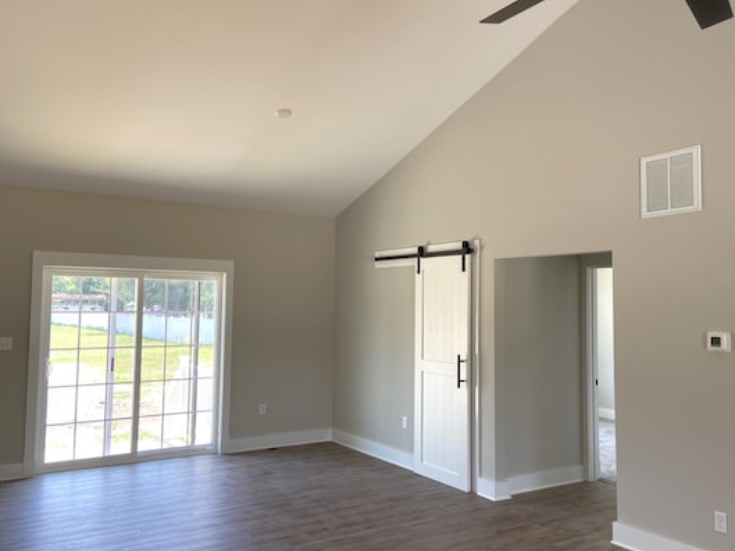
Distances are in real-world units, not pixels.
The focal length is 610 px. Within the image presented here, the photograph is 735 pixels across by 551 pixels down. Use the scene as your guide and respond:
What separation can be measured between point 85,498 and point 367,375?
3.00 meters

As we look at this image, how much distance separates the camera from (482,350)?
5254mm

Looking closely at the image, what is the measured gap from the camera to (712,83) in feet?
12.1

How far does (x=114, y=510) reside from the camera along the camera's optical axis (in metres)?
4.81

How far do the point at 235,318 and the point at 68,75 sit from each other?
3.16 meters

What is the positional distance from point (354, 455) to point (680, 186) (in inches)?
170

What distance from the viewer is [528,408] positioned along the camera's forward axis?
5.37m

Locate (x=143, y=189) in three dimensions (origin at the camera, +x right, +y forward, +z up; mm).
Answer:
(-2244, 6149, 867)

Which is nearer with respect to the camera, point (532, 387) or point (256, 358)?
point (532, 387)

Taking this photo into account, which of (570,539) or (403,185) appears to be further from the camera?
(403,185)

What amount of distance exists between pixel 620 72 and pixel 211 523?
442 centimetres

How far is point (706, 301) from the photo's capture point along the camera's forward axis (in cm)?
367

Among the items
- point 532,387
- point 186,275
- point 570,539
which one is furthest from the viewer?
point 186,275

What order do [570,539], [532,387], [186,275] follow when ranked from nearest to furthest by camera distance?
[570,539] → [532,387] → [186,275]

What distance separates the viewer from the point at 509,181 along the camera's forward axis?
5072 millimetres

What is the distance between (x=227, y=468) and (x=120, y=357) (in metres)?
1.57

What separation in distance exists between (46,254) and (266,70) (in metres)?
2.95

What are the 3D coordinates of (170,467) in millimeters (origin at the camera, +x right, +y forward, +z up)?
(-1959, 6100, -1907)

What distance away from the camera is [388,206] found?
656 cm

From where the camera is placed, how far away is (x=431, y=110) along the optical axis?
18.1 feet

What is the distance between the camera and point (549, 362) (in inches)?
218

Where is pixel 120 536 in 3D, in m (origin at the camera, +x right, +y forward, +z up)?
(-1.71, 4.27, -1.81)

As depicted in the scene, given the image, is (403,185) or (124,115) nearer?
(124,115)
